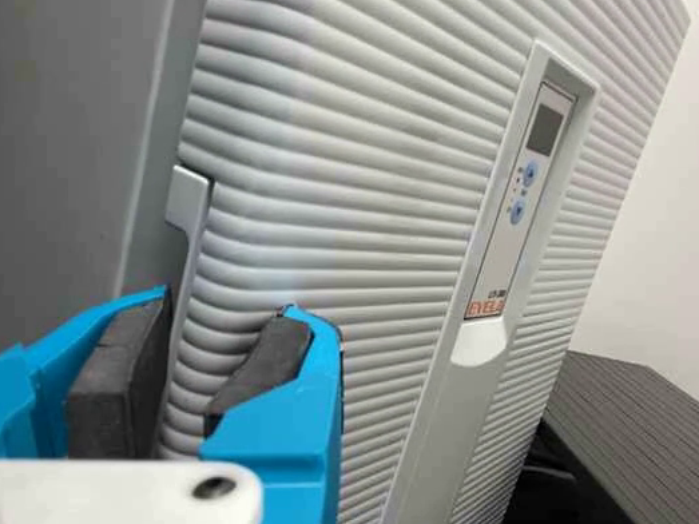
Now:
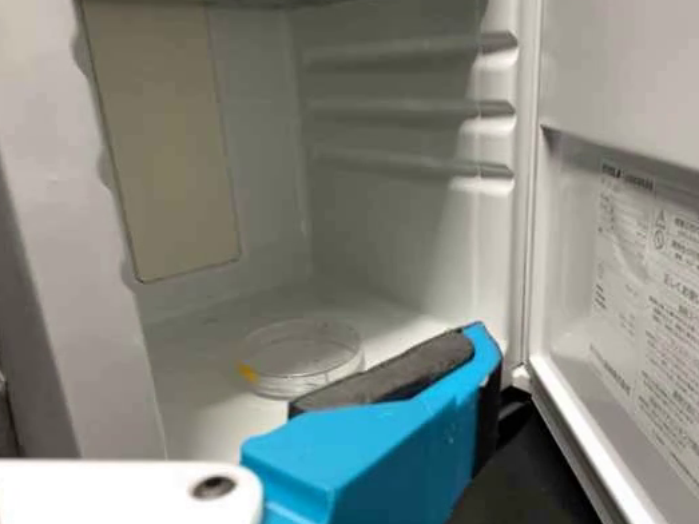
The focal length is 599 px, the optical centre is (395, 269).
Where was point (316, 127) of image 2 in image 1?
hidden
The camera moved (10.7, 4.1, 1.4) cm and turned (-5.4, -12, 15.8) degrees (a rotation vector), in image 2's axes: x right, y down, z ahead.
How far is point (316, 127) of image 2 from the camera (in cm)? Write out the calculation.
In image 1: hidden, so can't triangulate
Depth by eye ≈ 58.2 cm
